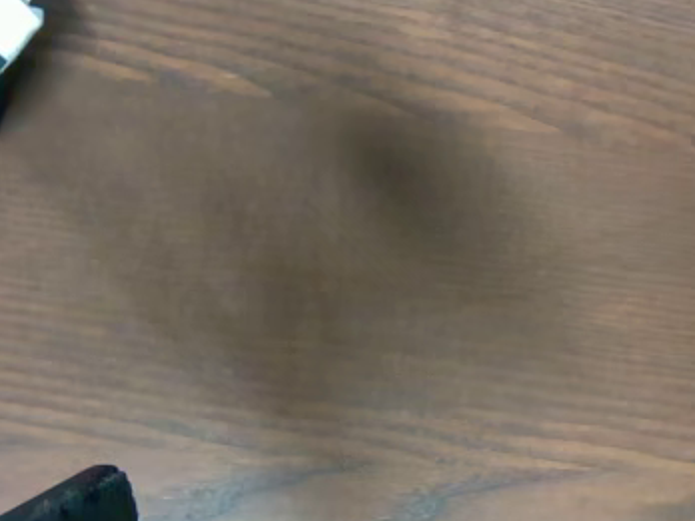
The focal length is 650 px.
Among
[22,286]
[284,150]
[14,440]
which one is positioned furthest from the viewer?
[284,150]

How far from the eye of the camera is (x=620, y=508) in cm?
29.2

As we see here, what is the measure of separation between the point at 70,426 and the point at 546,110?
0.284 meters

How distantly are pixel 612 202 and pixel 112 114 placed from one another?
26.3cm

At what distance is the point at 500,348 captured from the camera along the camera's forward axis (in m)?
0.314

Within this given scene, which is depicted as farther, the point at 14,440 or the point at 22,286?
the point at 22,286

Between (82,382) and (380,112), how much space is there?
194 mm

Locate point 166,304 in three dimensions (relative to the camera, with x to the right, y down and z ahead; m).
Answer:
(-0.082, 0.021, 0.315)

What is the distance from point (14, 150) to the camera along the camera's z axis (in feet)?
1.097

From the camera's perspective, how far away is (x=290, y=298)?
318mm

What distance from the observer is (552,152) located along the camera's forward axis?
34.8 cm

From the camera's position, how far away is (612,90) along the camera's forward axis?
36.3 centimetres

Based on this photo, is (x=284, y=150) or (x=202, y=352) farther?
(x=284, y=150)

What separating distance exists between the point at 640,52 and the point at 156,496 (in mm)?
352

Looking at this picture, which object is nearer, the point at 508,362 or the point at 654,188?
the point at 508,362

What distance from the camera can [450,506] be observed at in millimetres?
291

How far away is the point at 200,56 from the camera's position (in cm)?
35.5

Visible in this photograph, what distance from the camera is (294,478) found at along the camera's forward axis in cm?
29.3

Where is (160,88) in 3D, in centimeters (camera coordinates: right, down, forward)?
(-9.4, -8.8, 34.8)

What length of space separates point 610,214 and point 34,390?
0.956ft

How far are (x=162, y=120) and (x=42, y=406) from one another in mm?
146

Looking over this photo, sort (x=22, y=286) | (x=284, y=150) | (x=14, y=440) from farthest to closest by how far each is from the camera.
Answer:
(x=284, y=150)
(x=22, y=286)
(x=14, y=440)

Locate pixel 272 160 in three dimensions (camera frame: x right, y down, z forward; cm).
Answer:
(-3.7, -5.1, 33.9)
